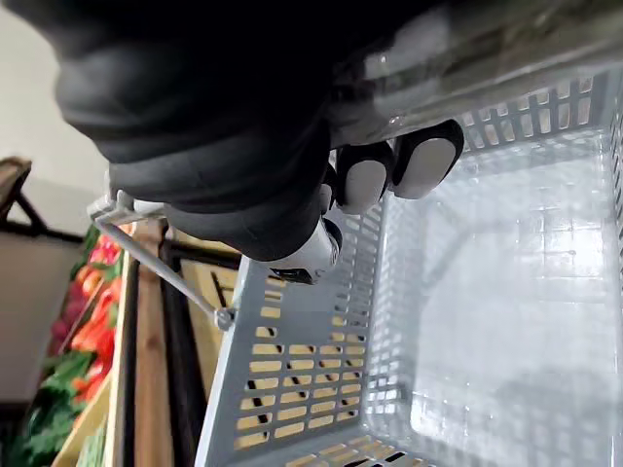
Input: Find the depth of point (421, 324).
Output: 30.1 cm.
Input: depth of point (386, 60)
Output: 6.1 cm.
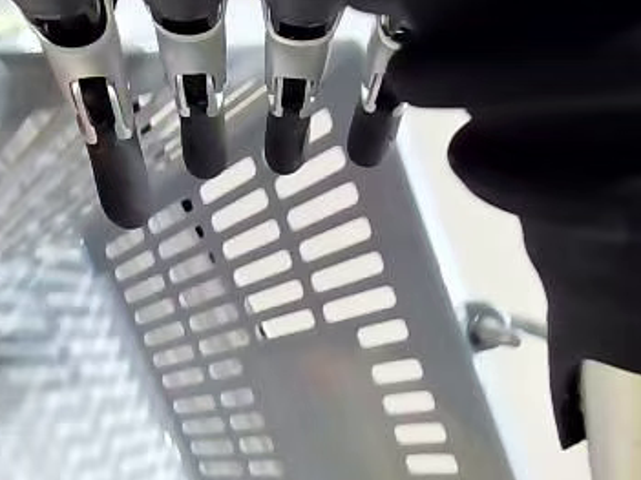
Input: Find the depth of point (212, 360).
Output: 28.8 cm.
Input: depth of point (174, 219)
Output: 27.1 cm.
